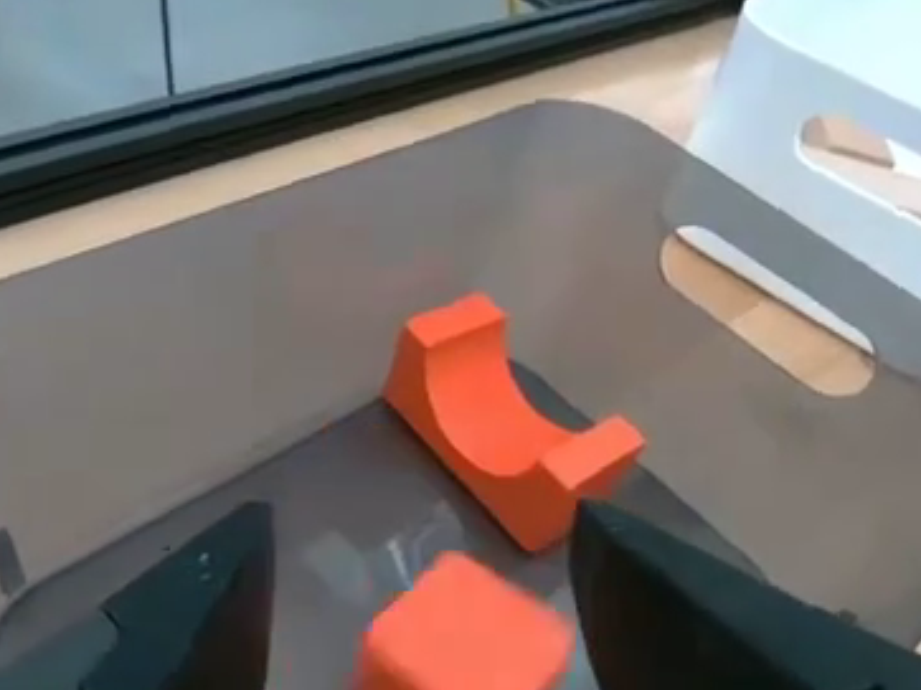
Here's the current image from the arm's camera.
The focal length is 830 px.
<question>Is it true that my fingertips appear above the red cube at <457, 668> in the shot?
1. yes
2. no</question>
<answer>1</answer>
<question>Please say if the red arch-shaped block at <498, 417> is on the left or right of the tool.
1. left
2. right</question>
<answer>2</answer>
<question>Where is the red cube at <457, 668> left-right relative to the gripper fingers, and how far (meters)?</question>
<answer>0.011 meters to the right</answer>
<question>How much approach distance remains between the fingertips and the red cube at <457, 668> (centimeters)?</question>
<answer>2.6 centimeters</answer>
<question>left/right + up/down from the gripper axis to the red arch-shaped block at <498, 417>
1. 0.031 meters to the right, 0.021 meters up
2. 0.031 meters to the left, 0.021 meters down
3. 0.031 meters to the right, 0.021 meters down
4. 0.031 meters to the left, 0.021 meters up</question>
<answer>3</answer>
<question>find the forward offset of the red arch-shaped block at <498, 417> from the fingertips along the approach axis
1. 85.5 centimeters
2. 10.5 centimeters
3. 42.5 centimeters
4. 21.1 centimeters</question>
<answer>2</answer>
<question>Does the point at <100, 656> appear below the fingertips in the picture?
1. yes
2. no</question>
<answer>1</answer>
